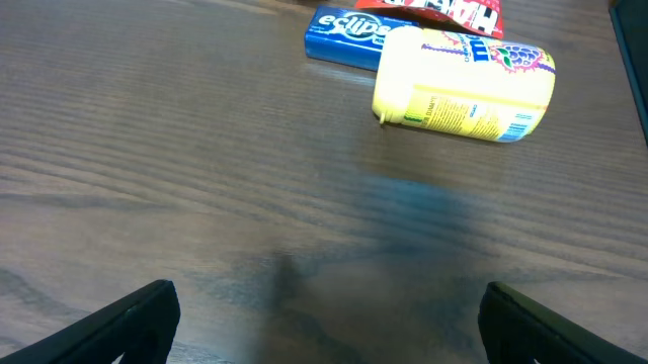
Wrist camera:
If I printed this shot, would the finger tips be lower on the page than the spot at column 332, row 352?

no

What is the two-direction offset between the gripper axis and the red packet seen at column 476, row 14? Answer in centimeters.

right: 11.3 centimeters, up: 7.8 centimeters

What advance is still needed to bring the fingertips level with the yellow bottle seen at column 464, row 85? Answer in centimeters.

10.8 centimeters

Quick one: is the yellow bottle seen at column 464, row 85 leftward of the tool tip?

no

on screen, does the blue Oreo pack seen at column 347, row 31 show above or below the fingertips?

above

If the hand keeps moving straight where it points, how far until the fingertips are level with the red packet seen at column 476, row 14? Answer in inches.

8.1 inches

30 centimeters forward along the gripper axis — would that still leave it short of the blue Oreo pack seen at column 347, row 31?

no

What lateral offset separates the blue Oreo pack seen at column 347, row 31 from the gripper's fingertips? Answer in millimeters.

right: 15 millimeters

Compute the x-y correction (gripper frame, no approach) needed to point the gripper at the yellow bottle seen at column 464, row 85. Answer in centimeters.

right: 7.3 centimeters, up: 4.2 centimeters

